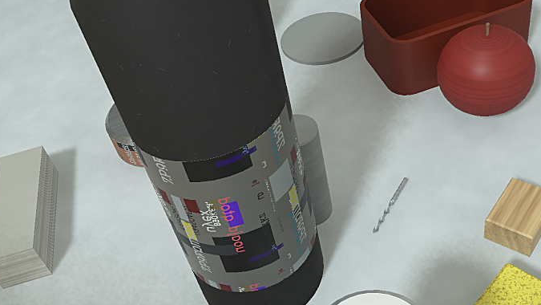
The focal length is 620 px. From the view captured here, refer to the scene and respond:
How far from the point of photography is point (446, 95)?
49.3 cm

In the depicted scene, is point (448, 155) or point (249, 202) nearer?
point (249, 202)

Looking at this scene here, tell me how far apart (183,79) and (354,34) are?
1.235 ft

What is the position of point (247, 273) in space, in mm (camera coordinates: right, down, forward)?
(-14, 71, 367)

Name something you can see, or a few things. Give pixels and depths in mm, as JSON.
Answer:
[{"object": "bin", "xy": [434, 13], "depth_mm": 593}, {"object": "block", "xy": [22, 218], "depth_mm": 471}]

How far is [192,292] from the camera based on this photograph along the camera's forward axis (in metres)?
0.436

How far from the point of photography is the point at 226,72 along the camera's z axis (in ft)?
0.894

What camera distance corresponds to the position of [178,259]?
0.459 m

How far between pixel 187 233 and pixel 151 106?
0.098m

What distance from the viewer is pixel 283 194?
0.341 meters

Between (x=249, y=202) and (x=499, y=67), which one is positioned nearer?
(x=249, y=202)

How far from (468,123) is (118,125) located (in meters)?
0.292

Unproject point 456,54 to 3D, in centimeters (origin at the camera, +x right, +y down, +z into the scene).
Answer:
(14.2, -7.5, 47.2)

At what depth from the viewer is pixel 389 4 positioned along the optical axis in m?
0.572

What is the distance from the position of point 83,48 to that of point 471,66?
434 millimetres

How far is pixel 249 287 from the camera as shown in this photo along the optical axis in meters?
0.378

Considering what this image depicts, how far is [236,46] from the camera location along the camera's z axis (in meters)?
0.269
